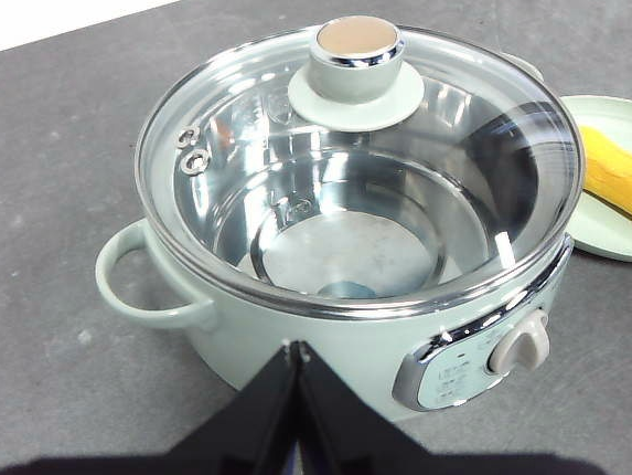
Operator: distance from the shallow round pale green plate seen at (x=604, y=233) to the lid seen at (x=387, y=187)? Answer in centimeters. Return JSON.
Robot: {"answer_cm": 18}
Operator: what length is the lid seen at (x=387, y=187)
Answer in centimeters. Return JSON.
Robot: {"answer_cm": 23}
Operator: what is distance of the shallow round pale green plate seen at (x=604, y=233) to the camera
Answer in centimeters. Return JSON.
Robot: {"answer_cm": 40}
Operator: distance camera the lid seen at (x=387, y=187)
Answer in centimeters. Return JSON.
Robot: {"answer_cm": 37}
